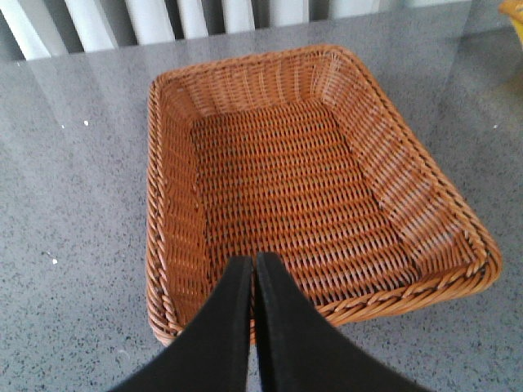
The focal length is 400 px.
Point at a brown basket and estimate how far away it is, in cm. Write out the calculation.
Pixel: (176, 236)
Opposite edges: (148, 213), (438, 169)
Size in the image = sqrt((438 - 148)^2 + (213 - 169)^2) = 293 px
Physical size ≈ 24.0 cm
Depth = focal length * physical size / size in the image = 400 * 24.0 / 293 = 32.8 cm
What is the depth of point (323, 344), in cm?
6.9
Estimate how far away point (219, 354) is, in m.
0.07
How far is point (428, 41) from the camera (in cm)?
61.2
